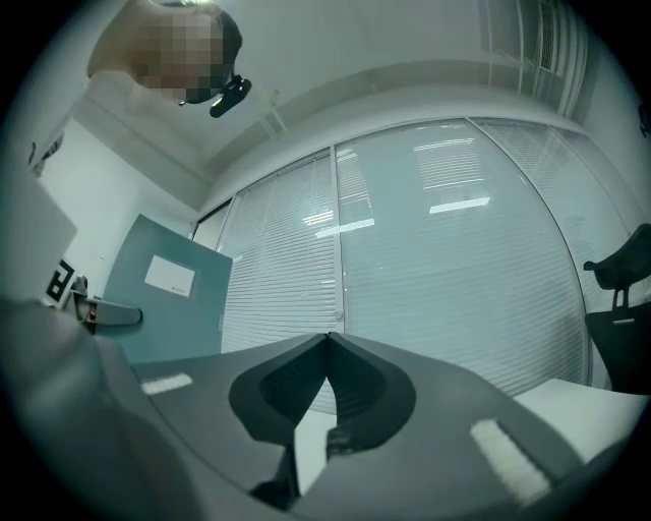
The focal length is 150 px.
Operator: Out of the spot at (x=442, y=338) and the spot at (x=323, y=124), which one is the farther away?
Robot: the spot at (x=323, y=124)
Operator: Find the depth of the spot at (x=329, y=247).
Robot: 67.9 cm
Operator: what's the real distance the spot at (x=442, y=338) to the spot at (x=354, y=190)
Robot: 72.4 cm
Operator: How far away does the spot at (x=366, y=205) sit from the point where this was shot?
Robot: 67.4 cm
Operator: Is the camera more than 80 cm away from the spot at (x=244, y=199)? (yes/no)
Robot: yes
Operator: Is the spot at (x=268, y=243) or is the spot at (x=354, y=190) the farther one from the camera?
Robot: the spot at (x=268, y=243)
